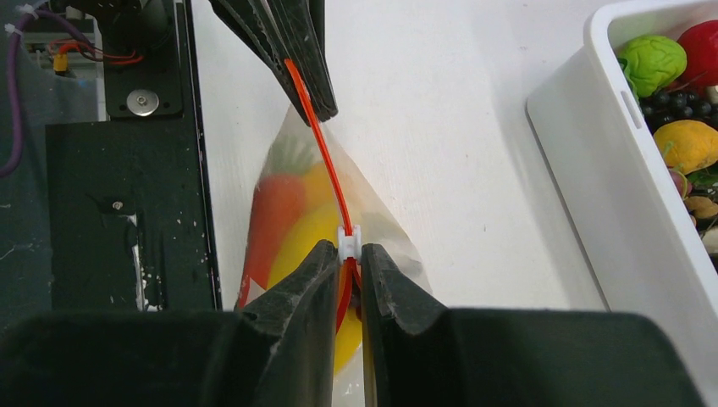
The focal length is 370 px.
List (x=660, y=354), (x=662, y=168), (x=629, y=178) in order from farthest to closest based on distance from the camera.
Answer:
(x=629, y=178)
(x=662, y=168)
(x=660, y=354)

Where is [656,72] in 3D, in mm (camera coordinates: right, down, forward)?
(345, -148, 415)

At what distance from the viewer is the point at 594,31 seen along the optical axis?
34.5 cm

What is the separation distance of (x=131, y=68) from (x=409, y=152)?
1.026ft

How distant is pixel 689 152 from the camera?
0.40 metres

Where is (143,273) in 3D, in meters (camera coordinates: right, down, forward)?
(-0.201, 0.068, 0.343)

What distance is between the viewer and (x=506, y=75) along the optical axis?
49.6cm

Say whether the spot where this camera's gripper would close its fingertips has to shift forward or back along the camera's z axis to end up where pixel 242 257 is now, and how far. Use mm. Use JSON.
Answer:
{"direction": "forward", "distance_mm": 219}

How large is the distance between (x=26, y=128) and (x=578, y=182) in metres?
0.59

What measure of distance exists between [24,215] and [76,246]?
52mm

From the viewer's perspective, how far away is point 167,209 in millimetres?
360

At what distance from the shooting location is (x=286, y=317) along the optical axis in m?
0.07

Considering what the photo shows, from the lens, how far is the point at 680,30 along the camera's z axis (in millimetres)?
440

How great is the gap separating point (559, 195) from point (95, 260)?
0.53 meters

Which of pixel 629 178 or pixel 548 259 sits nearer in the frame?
pixel 629 178

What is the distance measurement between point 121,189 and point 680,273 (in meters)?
0.54

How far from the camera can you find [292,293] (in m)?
0.09

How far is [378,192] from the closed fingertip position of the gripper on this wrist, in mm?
270

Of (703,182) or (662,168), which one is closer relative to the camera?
(662,168)

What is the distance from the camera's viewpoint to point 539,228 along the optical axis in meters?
0.46

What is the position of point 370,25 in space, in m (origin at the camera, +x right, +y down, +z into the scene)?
(0.018, -0.224, 0.463)

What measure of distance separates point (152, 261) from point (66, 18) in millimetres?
269

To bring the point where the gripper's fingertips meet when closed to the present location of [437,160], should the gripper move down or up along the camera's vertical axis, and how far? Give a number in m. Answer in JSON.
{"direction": "up", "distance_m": 0.068}

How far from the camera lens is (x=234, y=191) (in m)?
0.38

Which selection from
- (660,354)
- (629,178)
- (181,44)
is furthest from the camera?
(181,44)

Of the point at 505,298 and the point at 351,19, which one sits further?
the point at 351,19

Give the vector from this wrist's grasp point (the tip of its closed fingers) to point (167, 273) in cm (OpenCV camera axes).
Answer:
(-17.9, 5.0, 19.9)
